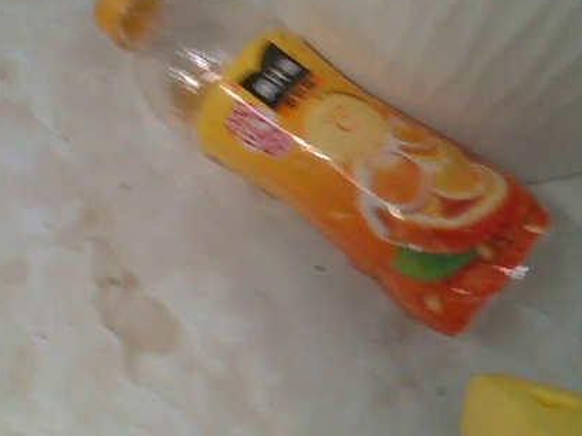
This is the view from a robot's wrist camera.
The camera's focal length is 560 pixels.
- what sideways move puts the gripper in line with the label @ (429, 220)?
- For the label @ (429, 220): 3 inches right.
